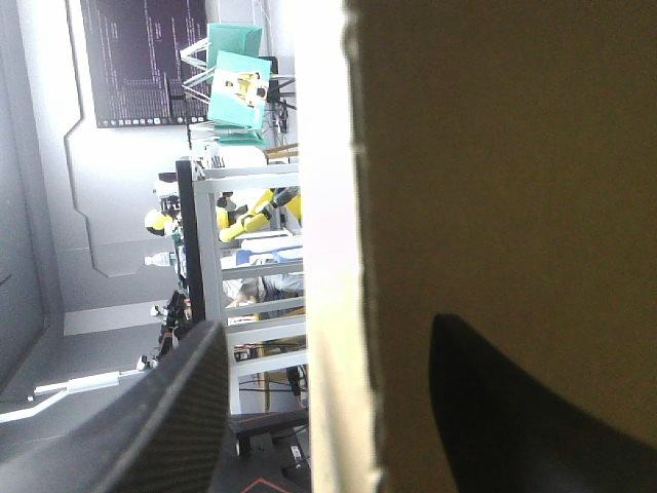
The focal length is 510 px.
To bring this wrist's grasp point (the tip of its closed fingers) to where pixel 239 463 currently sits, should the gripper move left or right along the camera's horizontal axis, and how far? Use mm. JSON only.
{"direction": "left", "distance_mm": 228}

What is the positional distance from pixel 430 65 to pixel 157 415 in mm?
107

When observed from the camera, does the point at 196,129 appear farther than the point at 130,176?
No

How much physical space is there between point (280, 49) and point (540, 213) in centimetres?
469.9

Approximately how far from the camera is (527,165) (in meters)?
0.141

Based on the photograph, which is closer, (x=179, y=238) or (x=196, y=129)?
(x=179, y=238)

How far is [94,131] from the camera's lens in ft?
16.434

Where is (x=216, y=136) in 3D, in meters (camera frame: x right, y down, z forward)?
(-0.725, -0.572, 3.401)

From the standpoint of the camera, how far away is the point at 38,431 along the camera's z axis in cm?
362.5

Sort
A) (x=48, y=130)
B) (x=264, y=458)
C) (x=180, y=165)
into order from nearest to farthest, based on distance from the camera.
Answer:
(x=264, y=458), (x=180, y=165), (x=48, y=130)

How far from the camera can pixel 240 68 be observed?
3.096 meters

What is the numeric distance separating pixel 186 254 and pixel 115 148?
3.799m

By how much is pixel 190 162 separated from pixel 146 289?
4046 millimetres

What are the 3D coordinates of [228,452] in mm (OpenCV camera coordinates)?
(-265, 639, 1413)

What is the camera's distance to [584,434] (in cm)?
7.1

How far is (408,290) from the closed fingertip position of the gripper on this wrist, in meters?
0.028

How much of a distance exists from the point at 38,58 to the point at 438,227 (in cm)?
560.0

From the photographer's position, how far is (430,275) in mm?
135

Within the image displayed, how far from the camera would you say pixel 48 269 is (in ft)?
16.724

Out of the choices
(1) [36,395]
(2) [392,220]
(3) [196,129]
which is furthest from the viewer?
(3) [196,129]

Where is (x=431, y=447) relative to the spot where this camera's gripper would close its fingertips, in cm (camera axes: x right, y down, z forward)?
(2.6, 2.7, 1.2)

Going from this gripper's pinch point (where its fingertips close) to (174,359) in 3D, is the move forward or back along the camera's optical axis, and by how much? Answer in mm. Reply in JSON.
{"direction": "back", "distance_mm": 25}

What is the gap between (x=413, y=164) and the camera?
135mm

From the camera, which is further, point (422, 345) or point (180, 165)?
point (180, 165)

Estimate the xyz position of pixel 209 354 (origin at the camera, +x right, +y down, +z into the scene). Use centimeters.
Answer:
(-2.3, 2.6, 10.1)

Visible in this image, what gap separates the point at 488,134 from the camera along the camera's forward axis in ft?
0.457

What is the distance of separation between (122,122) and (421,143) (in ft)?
17.819
